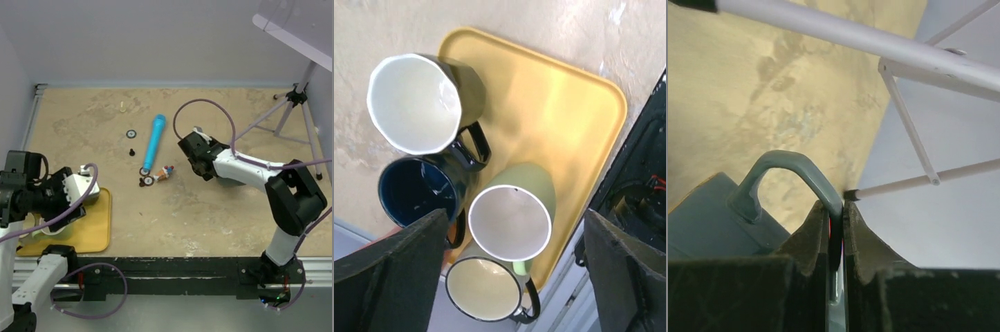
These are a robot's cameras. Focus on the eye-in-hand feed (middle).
**Depth of the yellow tray @ x=558, y=104 from the viewer, in centimeters? Digits only.**
33.3

**does the spot at x=428, y=108 sit further than 40 cm away from the lens
(Y/N)**
N

**What depth would a depth sensor at the camera report for the spot at x=386, y=124, in centimeters? Digits only.**
27.1

**What's the depth to the spot at x=437, y=146, in centimeters? Digits only.**
26.6

**What's the spatial distance between the yellow tray @ x=558, y=104 and the spot at x=386, y=124, in centimeters? Digits only.**
18.0

**I want to know how far the spot at x=372, y=46 is from the camera. Answer in centimeters. Digits only.**
37.4

